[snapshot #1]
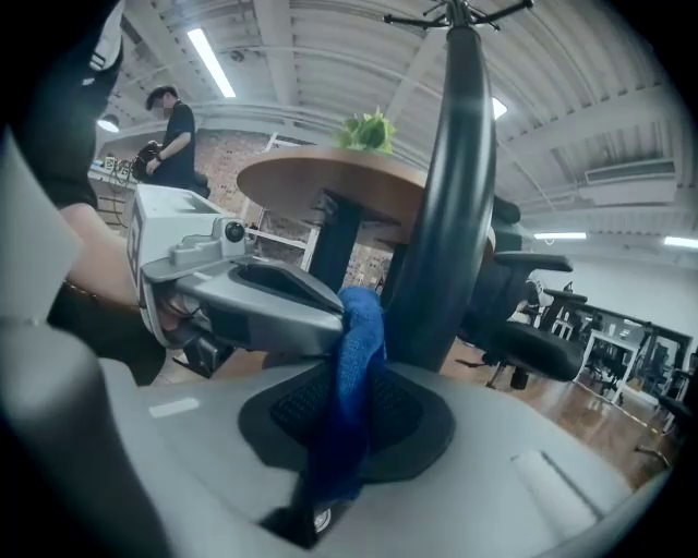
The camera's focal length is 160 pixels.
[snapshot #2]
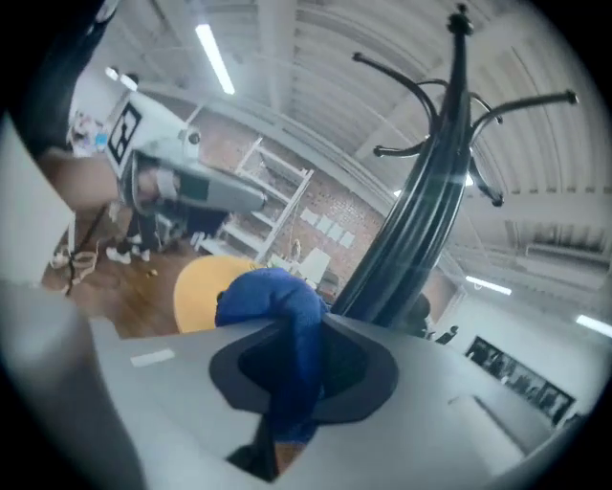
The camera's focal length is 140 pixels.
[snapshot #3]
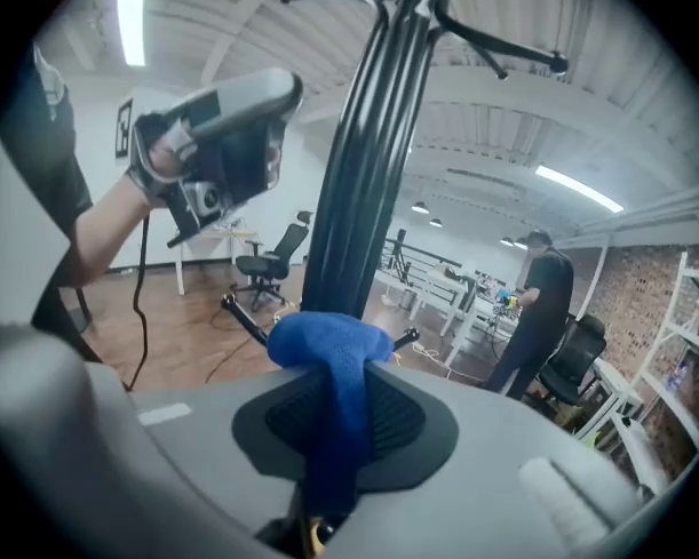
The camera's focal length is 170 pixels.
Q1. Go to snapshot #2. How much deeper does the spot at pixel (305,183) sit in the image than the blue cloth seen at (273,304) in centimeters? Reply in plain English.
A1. 193 centimetres behind.

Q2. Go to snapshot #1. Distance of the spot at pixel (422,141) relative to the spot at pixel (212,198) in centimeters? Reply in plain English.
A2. I'd say 375 centimetres.

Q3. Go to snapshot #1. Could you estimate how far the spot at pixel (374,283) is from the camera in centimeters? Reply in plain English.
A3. Depth: 296 centimetres.

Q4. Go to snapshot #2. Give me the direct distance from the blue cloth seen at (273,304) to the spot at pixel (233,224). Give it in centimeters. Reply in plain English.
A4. My estimate is 271 centimetres.

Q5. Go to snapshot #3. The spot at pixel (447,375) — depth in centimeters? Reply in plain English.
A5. Depth: 157 centimetres.

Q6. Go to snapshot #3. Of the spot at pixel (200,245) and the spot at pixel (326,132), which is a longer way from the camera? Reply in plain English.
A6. The spot at pixel (326,132) is deeper.

